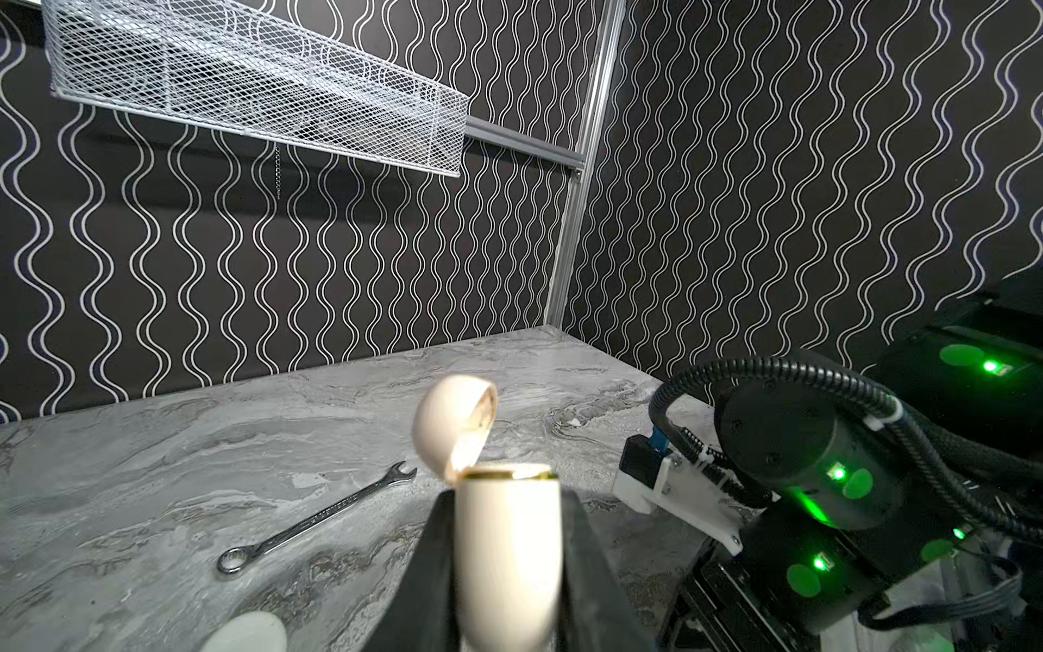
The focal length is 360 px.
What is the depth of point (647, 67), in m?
0.793
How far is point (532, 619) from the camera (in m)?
0.065
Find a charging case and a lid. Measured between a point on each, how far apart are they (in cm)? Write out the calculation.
Charging case: at (508, 564), depth ≈ 6.6 cm
Lid: at (454, 420), depth ≈ 8.4 cm
Offset in the image plane ≈ 2.3 cm
Depth offset = 8.4 − 6.6 = 1.8 cm
Straight-line distance = √(offset in the image plane² + depth offset²) = √(2.3² + 1.8²) = 2.9 cm
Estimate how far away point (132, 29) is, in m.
0.309
